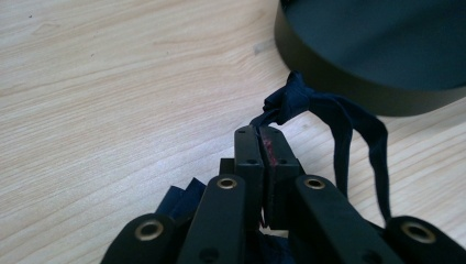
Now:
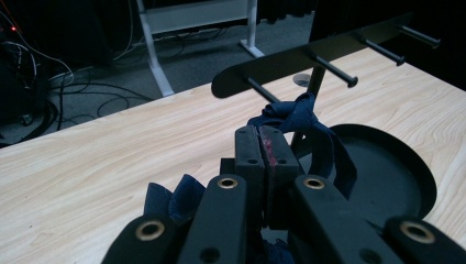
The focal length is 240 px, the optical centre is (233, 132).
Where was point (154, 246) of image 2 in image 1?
on the gripper
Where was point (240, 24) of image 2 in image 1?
out of view
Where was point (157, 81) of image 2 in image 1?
out of view
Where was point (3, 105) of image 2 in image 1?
out of view
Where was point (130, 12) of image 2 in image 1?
out of view
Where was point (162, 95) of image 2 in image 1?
out of view
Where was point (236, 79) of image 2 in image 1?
moved
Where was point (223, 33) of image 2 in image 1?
out of view
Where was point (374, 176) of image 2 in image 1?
out of view
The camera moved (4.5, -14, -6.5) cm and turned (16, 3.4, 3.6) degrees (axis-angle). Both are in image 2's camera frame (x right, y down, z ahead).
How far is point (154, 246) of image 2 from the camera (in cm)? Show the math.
In image 1: it moves with the camera, so can't triangulate
Depth by eye ≈ 5.2 cm
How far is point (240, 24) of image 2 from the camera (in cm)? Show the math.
In image 1: out of view, so can't triangulate
Depth by eye ≈ 208.7 cm
